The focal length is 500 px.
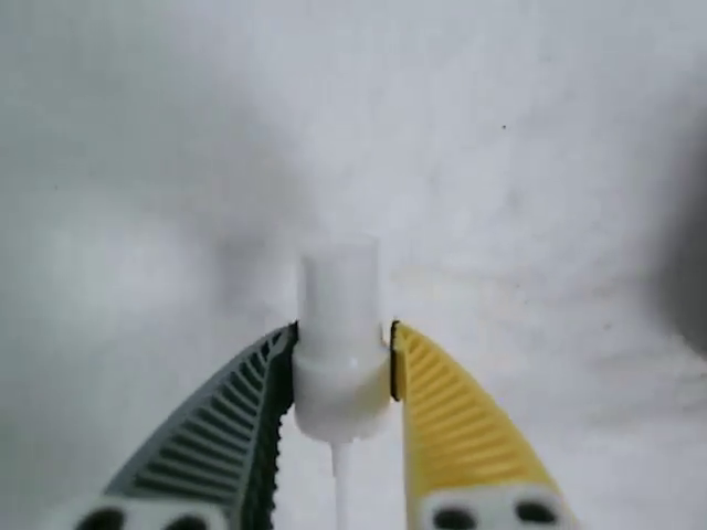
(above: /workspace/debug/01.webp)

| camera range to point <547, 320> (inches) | 6.4 |
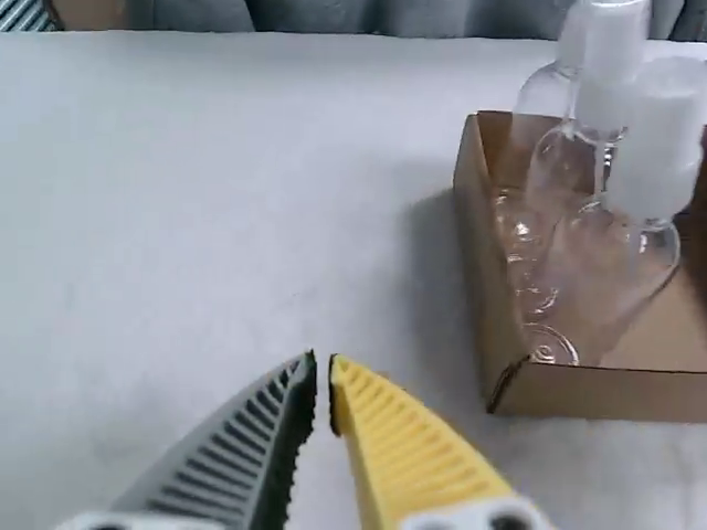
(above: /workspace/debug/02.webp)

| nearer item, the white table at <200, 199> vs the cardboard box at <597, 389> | cardboard box |
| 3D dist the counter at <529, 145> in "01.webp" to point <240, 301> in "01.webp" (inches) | 3.9 |
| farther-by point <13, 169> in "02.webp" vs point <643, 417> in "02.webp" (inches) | 3.5 |
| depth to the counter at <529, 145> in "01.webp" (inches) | 5.6 |
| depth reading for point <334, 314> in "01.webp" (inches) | 4.6 |
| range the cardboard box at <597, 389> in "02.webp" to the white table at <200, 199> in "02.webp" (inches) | 8.7 |
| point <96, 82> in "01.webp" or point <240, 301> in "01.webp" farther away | point <240, 301> in "01.webp" |
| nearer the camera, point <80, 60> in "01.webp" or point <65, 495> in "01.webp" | point <80, 60> in "01.webp" |
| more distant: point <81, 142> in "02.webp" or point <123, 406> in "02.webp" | point <81, 142> in "02.webp" |
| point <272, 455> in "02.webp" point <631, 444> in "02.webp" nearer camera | point <272, 455> in "02.webp" |
